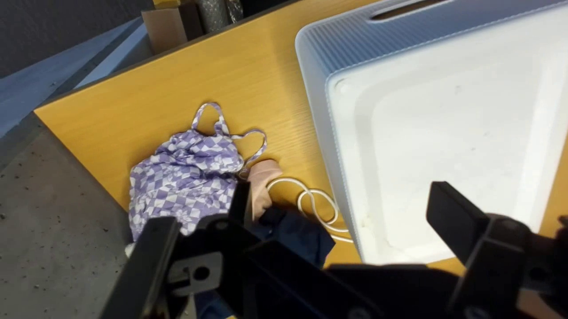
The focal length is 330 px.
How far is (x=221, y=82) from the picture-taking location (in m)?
0.477

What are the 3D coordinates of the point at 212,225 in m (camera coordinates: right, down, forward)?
(-0.025, 0.023, 0.116)

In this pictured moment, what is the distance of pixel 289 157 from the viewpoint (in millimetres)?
559

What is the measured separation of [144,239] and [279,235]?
456mm

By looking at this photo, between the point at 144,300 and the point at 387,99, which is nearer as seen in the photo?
the point at 144,300

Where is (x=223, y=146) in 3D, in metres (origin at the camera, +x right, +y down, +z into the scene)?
(-0.091, -0.020, 0.490)

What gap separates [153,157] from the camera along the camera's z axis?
49.7 cm

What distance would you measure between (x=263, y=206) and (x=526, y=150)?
38.1 centimetres

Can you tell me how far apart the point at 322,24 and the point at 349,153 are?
0.599 ft

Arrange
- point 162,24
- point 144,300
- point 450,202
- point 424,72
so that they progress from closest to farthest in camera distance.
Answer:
point 144,300
point 450,202
point 424,72
point 162,24

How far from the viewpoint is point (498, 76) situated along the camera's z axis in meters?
0.344

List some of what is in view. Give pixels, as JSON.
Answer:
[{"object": "white cord", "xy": [285, 180]}]

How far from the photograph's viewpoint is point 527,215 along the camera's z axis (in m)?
0.472

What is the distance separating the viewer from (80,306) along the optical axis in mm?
450

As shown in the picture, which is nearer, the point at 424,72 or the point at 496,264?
the point at 496,264

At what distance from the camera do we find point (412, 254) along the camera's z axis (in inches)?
19.71

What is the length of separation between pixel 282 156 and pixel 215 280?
46.2 centimetres

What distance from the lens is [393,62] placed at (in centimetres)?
32.2
